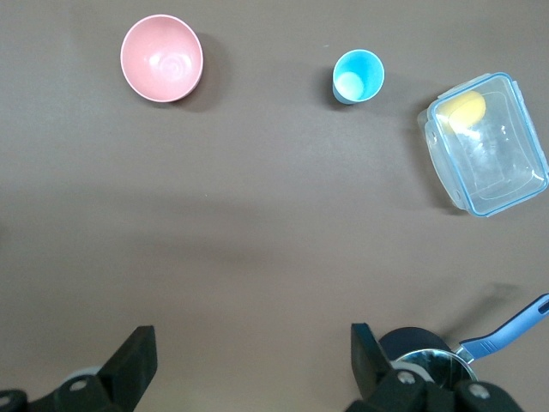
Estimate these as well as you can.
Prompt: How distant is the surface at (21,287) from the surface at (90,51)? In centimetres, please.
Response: 47 cm

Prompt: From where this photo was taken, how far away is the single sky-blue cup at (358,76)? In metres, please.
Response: 0.57 m

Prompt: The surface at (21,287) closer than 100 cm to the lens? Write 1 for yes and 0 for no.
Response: 1

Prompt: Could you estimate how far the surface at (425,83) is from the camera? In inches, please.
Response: 23 in

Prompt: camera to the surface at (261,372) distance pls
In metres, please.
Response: 0.65 m

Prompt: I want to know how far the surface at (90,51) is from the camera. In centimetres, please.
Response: 58 cm

